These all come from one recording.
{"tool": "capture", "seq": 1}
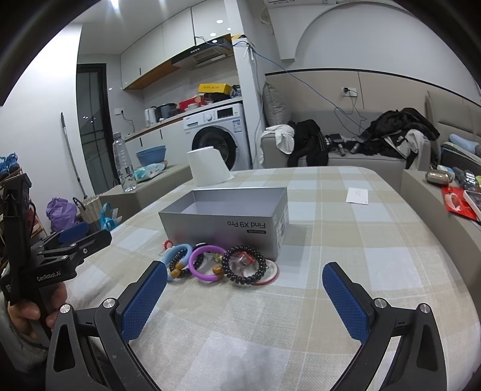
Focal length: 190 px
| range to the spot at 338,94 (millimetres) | 1452 |
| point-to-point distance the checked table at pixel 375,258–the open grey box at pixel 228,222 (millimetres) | 196 |
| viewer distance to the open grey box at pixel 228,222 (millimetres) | 226 |
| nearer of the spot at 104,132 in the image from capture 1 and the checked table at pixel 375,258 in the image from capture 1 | checked table at pixel 375,258 in the image from capture 1 |
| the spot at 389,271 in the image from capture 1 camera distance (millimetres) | 163 |
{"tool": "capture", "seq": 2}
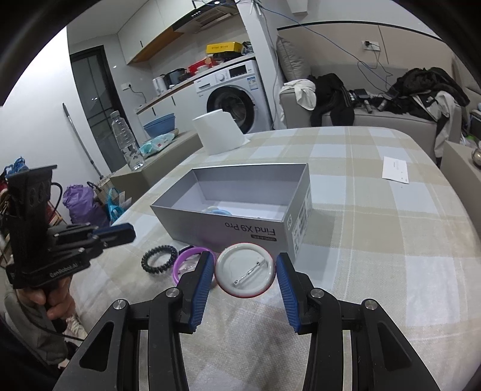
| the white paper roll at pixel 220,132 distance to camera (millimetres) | 490 |
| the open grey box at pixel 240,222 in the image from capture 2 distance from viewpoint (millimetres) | 155 |
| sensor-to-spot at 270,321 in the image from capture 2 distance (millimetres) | 134 |
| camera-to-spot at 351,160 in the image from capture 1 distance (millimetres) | 1078 |
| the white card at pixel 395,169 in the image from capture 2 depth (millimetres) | 240 |
